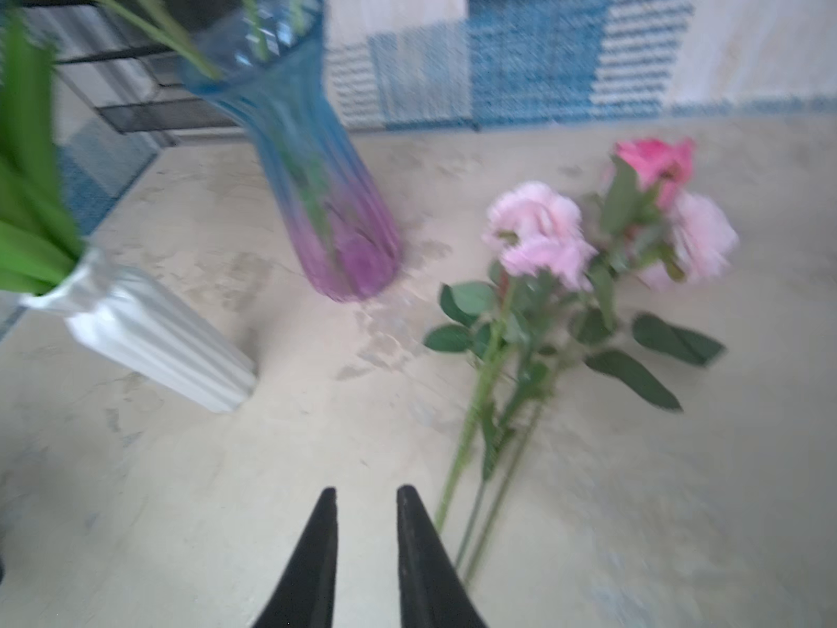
1. If a hook dragged the white ribbed vase horizontally until it lined up with the picture's centre, would it move right or left?
right
2. Shifting the gripper to the camera's left: is that moving closer to the white ribbed vase?
yes
